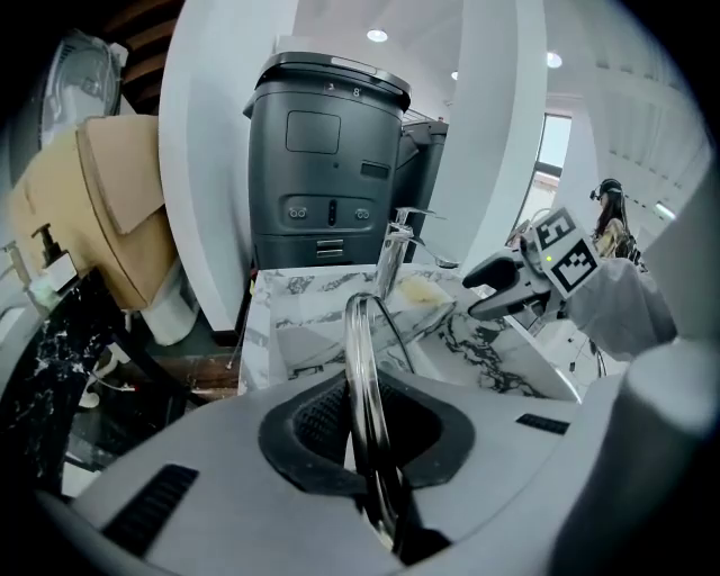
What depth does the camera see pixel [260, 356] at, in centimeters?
15.9cm.
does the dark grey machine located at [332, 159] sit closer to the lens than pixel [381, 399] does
No.
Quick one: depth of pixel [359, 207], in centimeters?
60.5cm.
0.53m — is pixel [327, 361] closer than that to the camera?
Yes.
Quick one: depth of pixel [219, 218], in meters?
0.529m.
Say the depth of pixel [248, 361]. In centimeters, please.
15.1cm.
